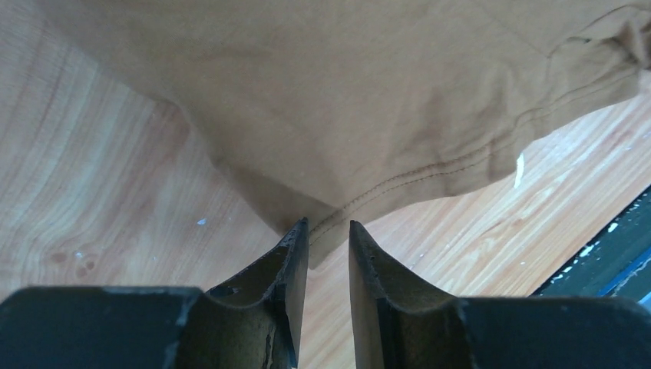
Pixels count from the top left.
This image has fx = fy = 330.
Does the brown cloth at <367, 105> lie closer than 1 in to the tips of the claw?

no

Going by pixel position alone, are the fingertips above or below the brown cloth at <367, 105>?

below

